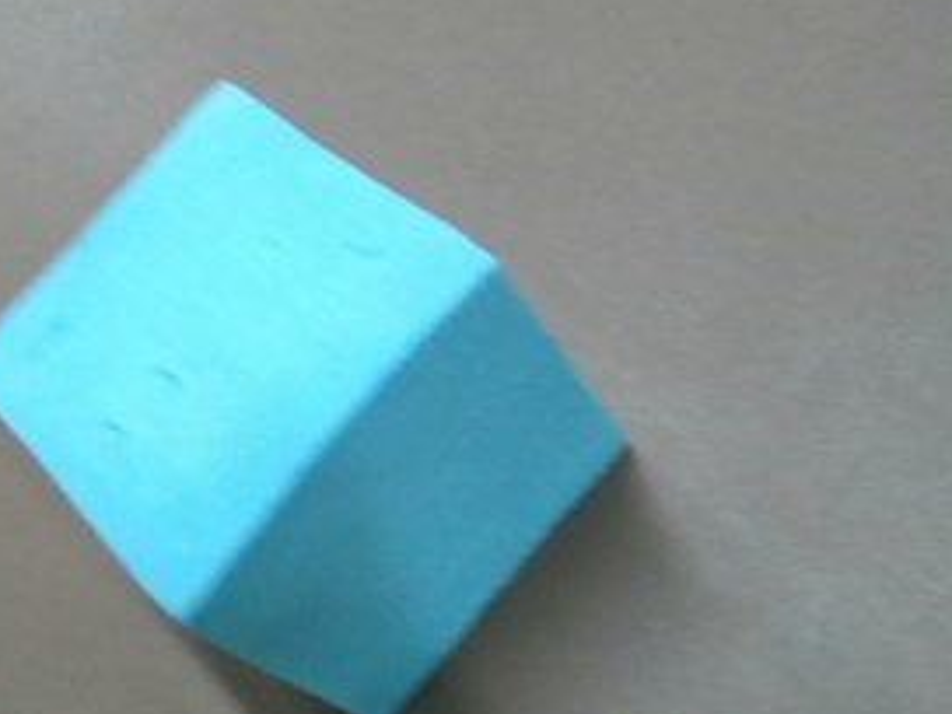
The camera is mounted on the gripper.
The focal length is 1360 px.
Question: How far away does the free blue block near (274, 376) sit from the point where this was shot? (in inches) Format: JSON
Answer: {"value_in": 7.0}

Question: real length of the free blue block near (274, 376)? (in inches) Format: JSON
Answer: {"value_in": 3.3}

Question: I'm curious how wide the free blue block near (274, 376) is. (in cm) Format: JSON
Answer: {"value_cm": 6.0}

